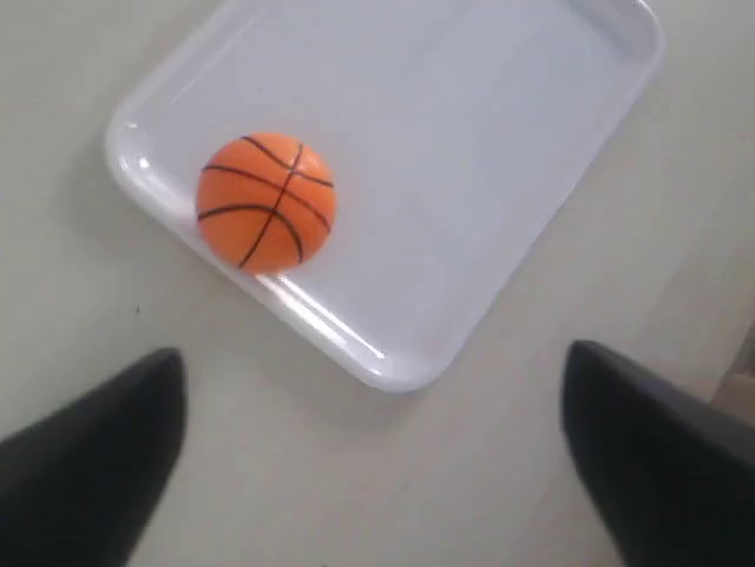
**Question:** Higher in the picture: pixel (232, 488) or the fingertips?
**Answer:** The fingertips

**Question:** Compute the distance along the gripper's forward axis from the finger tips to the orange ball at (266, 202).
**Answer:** Approximately 12.6 cm

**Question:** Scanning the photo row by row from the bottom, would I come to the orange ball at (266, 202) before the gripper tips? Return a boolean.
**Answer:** False

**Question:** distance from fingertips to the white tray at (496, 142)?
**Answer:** Approximately 21.8 cm

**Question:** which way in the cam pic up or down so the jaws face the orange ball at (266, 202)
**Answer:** Up

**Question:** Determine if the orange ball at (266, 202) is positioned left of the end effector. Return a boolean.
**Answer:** True

